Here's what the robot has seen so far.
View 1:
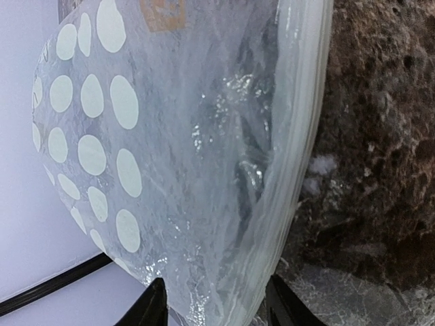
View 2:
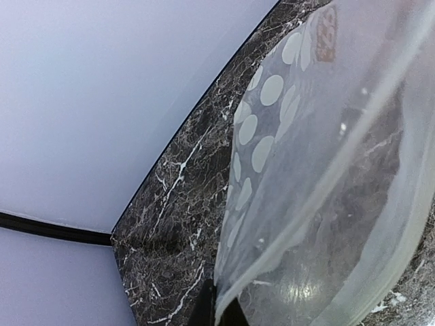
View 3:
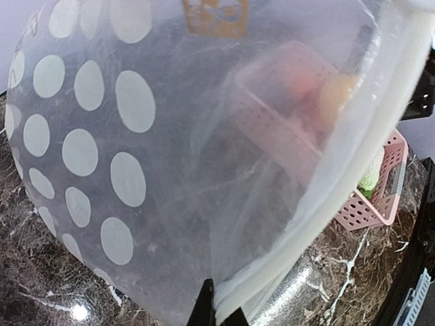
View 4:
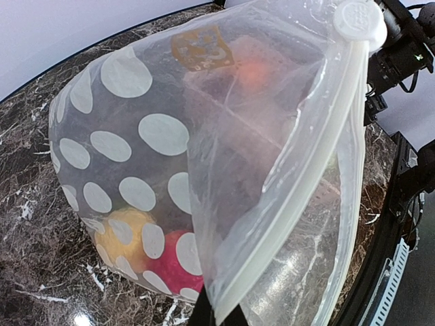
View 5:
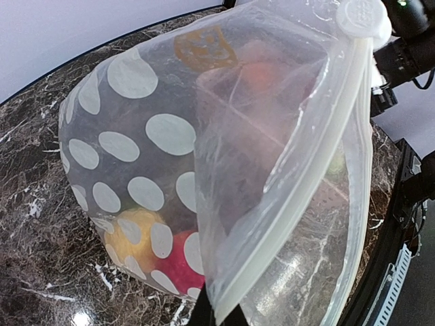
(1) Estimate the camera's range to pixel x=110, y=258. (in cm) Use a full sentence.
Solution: Along the camera's viewing axis, pixel x=110, y=258 is 26.0 centimeters out.
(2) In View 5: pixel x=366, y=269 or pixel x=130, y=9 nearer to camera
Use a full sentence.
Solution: Of pixel x=366, y=269 and pixel x=130, y=9, the camera is closer to pixel x=366, y=269.
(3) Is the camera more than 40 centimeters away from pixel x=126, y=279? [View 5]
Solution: no
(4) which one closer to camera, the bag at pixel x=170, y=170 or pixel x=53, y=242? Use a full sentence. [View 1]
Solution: Depth-wise, of the bag at pixel x=170, y=170 and pixel x=53, y=242, the nearer is the bag at pixel x=170, y=170.
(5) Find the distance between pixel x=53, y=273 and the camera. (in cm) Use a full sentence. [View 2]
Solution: Looking through the camera, pixel x=53, y=273 is about 46.2 centimeters away.
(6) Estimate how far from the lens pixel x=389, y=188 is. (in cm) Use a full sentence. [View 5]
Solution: The range from the camera to pixel x=389, y=188 is 43.7 centimeters.
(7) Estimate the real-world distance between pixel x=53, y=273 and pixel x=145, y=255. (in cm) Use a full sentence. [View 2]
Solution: Pixel x=145, y=255 lies at a distance from pixel x=53, y=273 of about 27.3 centimeters.
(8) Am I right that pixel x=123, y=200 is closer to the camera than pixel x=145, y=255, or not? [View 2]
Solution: no
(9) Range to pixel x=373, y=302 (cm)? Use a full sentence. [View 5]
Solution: Measured from the camera, pixel x=373, y=302 is 30.3 centimeters away.
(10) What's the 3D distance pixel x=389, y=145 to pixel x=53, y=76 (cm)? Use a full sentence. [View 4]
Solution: Going straight from pixel x=389, y=145 to pixel x=53, y=76 covers 81.9 centimeters.
